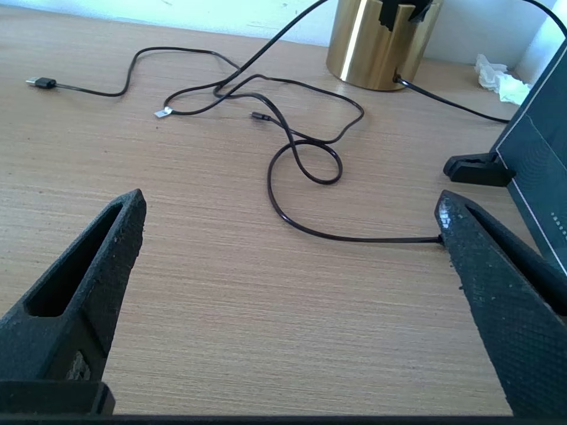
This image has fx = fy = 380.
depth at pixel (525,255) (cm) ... 9.2
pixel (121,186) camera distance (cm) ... 34.3
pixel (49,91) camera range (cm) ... 42.8
